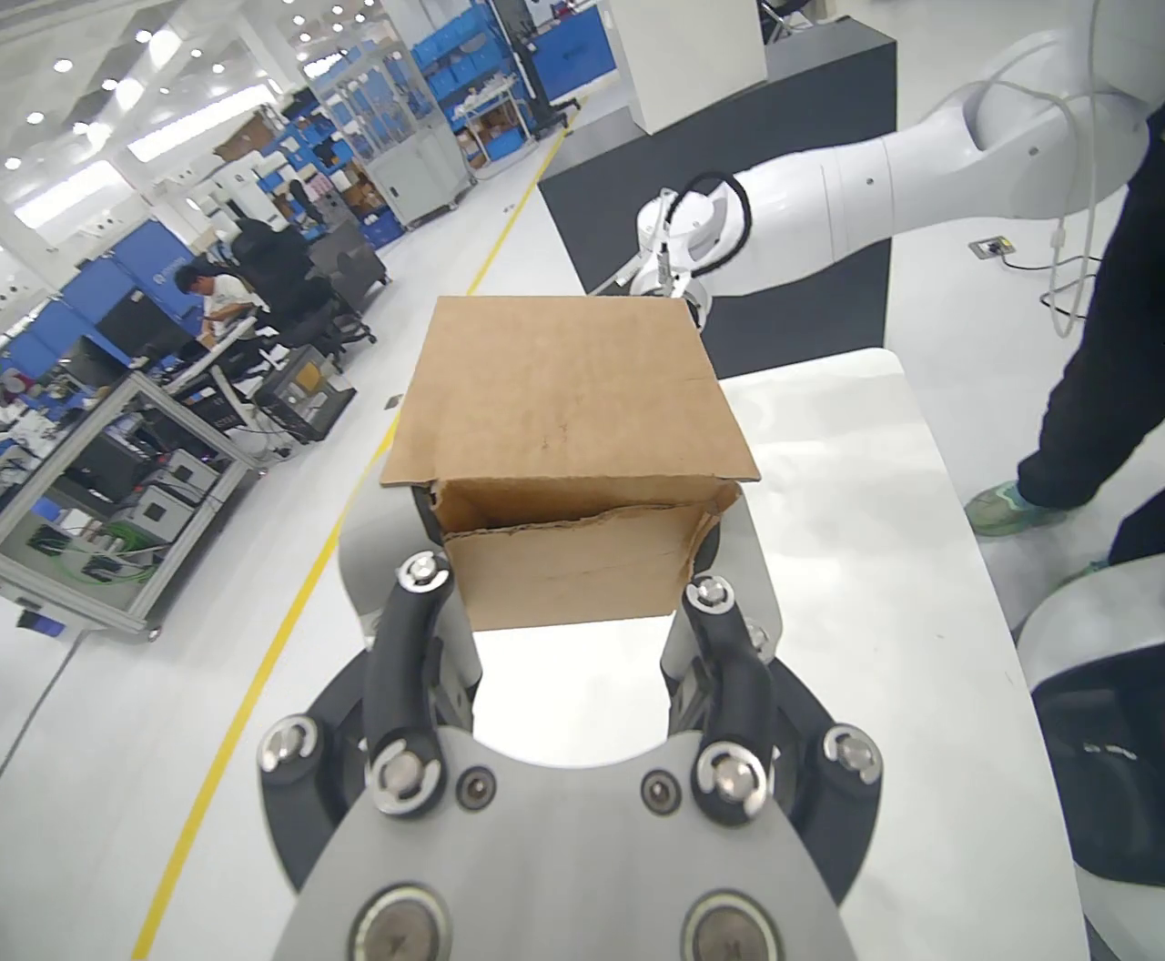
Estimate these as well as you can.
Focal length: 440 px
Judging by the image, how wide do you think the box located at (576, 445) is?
My estimate is 83 mm.
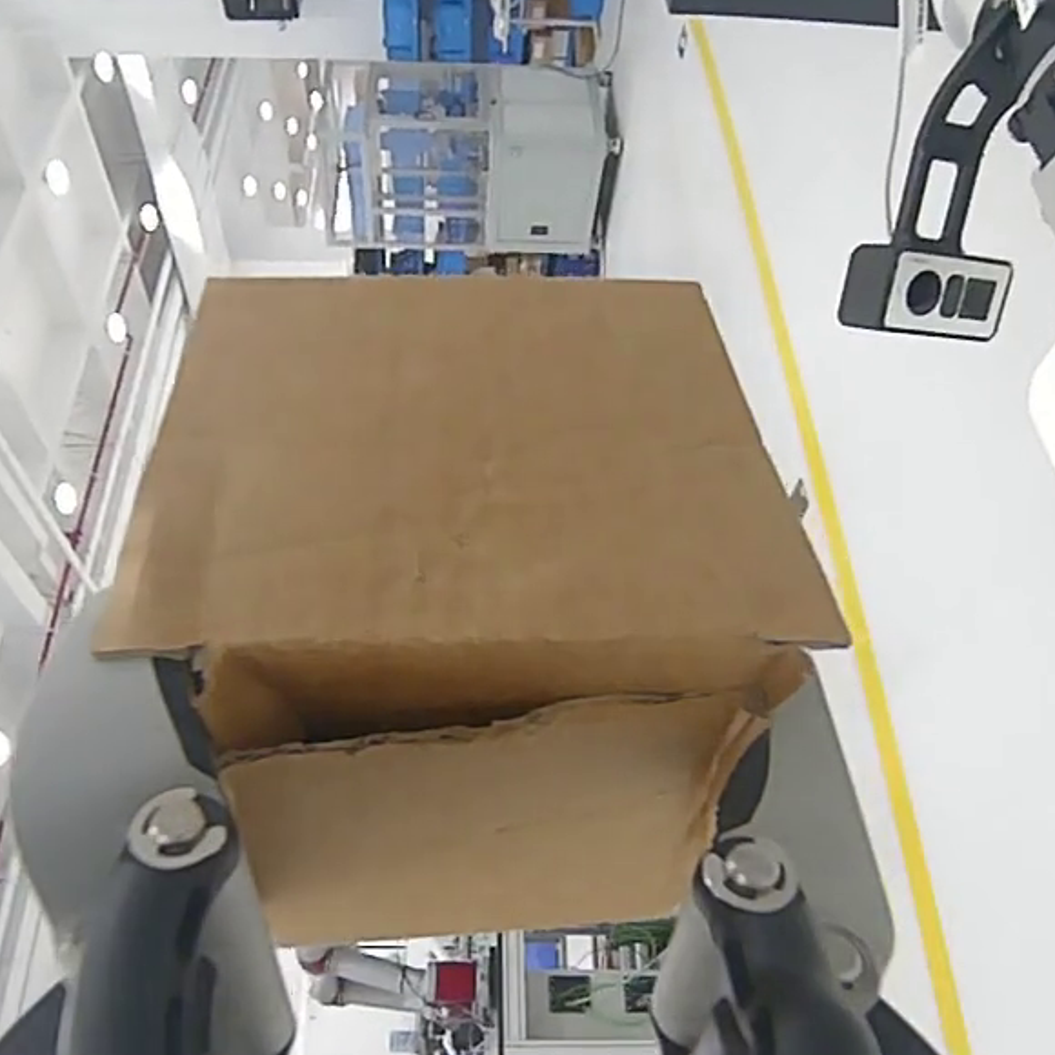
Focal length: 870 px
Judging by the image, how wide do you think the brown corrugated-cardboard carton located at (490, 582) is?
My estimate is 84 mm.
